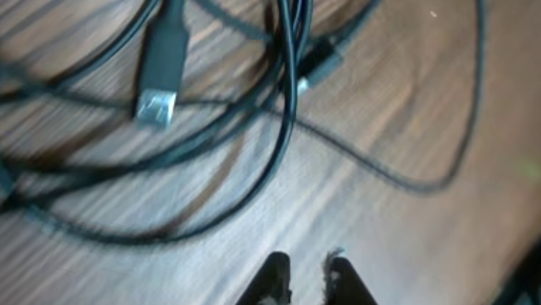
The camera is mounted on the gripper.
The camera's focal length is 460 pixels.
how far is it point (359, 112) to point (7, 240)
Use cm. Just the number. 16
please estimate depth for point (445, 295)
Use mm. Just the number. 316
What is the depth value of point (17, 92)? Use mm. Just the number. 157
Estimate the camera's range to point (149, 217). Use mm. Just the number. 194
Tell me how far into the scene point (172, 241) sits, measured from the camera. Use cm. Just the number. 20
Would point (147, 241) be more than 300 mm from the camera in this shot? No
